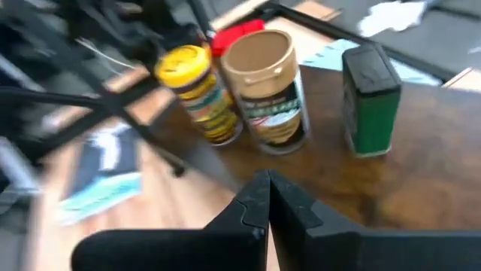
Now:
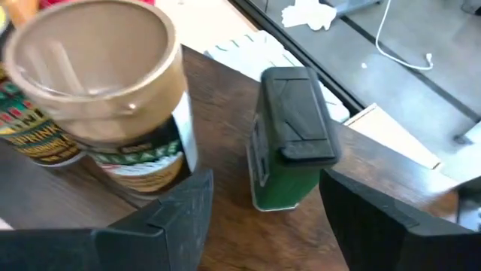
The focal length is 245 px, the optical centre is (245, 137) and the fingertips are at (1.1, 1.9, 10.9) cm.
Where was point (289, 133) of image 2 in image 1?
[364, 82]
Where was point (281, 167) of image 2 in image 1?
[362, 100]
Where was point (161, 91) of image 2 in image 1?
[289, 64]
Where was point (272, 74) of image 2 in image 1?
[348, 53]
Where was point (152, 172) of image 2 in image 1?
[285, 121]
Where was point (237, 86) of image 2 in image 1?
[327, 77]
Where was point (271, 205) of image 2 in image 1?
[365, 146]
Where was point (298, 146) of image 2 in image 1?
[370, 85]
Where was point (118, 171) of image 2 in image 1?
[268, 122]
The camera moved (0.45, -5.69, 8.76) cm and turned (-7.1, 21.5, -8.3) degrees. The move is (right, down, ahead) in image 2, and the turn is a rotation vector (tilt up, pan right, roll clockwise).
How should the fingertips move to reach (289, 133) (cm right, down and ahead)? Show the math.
Same point in image 1: (364, 82)
Lens distortion: small
With the camera's turn undone = (364, 82) rotated by (7.1, -21.5, 8.3) degrees = (274, 67)
Disparity in y = 67 - 133 = -66 px
Pixels from centre = 67 - 137 = -70 px
Depth = (focal length * move down - pixels from centre * move ahead) / disparity = (245 * (-5.69) - (-70) * 8.76) / (-66) = (-1394.05 - (-613.2)) / (-66) = -780.85 / (-66) = 11.8 cm
Right of the camera = (x - centre x) * depth / focal length = (289 - 245) * 11.8 / 245 = 2.1 cm
Down from the camera = (y - centre y) * depth / focal length = (133 - 137) * 11.8 / 245 = -0.2 cm
Offset = (right, down, depth) - fingertips = (2.1, -0.2, 11.8) - (1.1, 1.9, 10.9) = (1.0, -2.1, 0.9) cm
Between the fingers? no
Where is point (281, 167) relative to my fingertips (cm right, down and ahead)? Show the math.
Same point in image 1: (362, 100)
Lens distortion: small
With the camera's turn undone = (362, 100) rotated by (7.1, -21.5, 8.3) degrees = (270, 83)
Disparity in y = 83 - 167 = -84 px
Pixels from centre = 83 - 137 = -54 px
Depth = (focal length * move down - pixels from centre * move ahead) / disparity = (245 * (-5.69) - (-54) * 8.76) / (-84) = (-1394.05 - (-473.04)) / (-84) = -921.01 / (-84) = 11.0 cm
Right of the camera = (x - centre x) * depth / focal length = (281 - 245) * 11.0 / 245 = 1.6 cm
Down from the camera = (y - centre y) * depth / focal length = (167 - 137) * 11.0 / 245 = 1.3 cm
Offset = (right, down, depth) - fingertips = (1.6, 1.3, 11.0) - (1.1, 1.9, 10.9) = (0.5, -0.6, 0.1) cm
Between the fingers? yes
